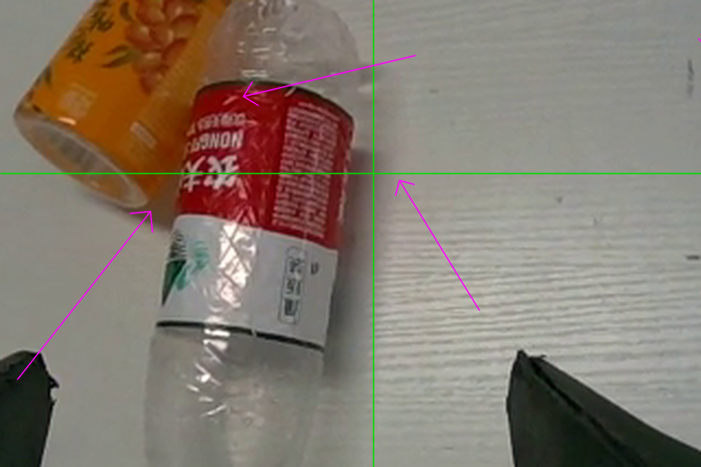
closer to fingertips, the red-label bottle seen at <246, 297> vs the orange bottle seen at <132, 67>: The red-label bottle.
